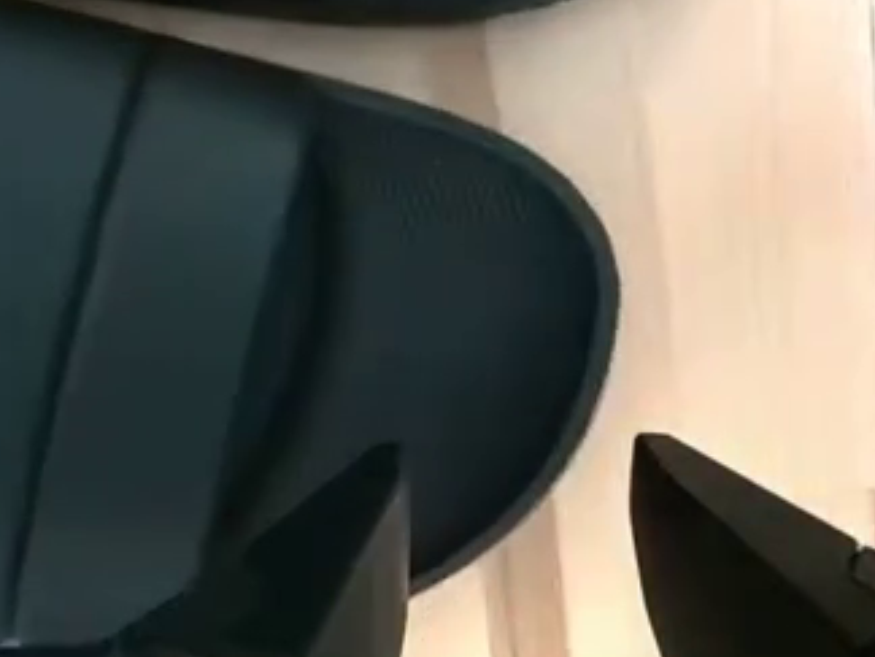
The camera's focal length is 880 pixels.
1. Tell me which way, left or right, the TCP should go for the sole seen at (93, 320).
For the sole seen at (93, 320), it's left.
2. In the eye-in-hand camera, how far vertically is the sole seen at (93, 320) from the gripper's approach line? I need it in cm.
It's 0.9 cm up.
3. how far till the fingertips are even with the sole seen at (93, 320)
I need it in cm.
I'd say 3.4 cm.
